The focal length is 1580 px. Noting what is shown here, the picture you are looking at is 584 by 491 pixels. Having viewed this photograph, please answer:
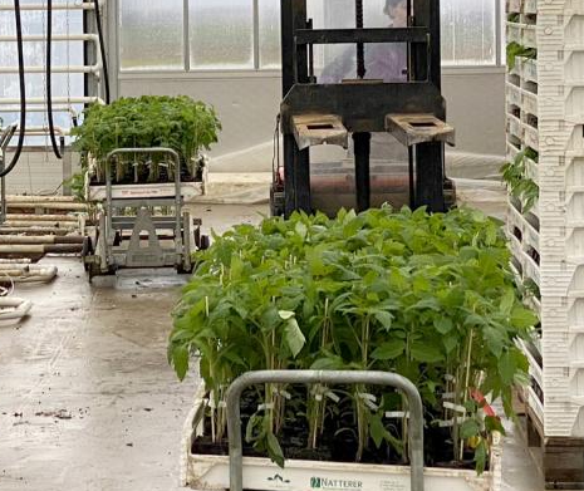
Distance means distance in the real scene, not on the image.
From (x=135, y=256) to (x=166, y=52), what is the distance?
719cm

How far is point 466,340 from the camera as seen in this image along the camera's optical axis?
354 centimetres

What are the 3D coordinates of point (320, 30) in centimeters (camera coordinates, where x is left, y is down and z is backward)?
(-13, -94, -694)

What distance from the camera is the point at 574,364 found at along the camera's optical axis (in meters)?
5.33

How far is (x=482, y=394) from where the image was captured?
3609 mm

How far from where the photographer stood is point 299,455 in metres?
3.54

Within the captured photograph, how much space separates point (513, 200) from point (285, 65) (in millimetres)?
1771

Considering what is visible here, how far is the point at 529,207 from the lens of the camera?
18.4ft

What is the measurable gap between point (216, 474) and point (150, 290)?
21.8 ft

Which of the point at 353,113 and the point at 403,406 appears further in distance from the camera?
the point at 353,113

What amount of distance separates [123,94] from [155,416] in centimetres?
1053

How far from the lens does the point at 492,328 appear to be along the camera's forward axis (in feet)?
11.3

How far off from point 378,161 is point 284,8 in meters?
1.04

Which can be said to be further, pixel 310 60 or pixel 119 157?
pixel 119 157

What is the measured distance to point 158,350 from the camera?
819cm

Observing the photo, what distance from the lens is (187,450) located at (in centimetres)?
358

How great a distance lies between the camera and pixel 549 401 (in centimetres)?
536

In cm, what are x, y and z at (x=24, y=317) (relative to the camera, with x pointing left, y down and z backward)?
(155, 41, -917)

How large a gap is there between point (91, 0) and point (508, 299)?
1227 centimetres

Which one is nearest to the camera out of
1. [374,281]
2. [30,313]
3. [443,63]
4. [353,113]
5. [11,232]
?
[374,281]

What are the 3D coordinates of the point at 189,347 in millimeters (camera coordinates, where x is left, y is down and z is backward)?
(230, 227, -3535)

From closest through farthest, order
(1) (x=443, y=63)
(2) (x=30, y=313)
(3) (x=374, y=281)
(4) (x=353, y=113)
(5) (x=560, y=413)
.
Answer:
(3) (x=374, y=281)
(5) (x=560, y=413)
(4) (x=353, y=113)
(2) (x=30, y=313)
(1) (x=443, y=63)

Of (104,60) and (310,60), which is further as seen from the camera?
(104,60)
